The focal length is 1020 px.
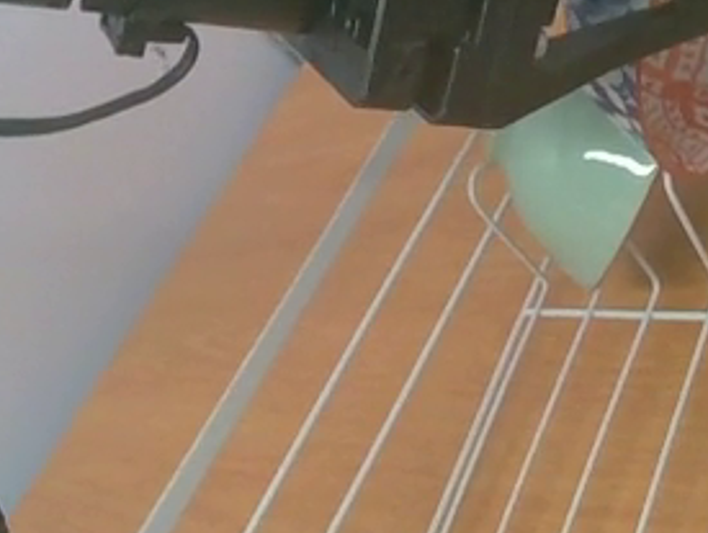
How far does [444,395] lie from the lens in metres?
0.49

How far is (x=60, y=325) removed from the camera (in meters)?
0.86

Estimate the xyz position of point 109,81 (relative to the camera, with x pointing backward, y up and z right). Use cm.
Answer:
(-90.4, 16.6, -21.8)

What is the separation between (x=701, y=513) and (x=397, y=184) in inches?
13.76

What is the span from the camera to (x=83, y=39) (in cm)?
89.1

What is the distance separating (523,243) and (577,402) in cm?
11.8

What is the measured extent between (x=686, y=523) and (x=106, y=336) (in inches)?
24.89

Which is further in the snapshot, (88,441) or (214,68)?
(214,68)

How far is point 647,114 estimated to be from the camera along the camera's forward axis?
1.002ft

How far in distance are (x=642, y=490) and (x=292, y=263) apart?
0.37 m

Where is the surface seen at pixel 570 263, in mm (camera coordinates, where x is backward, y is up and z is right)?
(-388, 1, 83)

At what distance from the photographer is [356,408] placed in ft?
1.75

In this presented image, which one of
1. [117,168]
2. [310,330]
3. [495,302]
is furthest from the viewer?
[117,168]

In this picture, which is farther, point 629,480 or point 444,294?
point 444,294

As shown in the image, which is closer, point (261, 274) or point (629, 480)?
point (629, 480)

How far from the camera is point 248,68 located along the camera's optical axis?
0.99 m

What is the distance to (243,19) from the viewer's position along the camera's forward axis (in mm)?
236

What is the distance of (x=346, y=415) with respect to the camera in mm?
534

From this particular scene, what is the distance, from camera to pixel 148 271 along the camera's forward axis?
0.92m

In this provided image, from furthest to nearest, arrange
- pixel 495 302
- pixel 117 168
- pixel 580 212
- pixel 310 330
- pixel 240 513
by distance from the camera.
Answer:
pixel 117 168 > pixel 310 330 > pixel 240 513 > pixel 495 302 > pixel 580 212

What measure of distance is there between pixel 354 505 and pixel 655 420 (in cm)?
16.1

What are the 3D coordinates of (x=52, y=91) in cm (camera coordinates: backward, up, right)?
(-87.2, 15.1, -25.8)

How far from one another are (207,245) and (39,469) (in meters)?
0.21
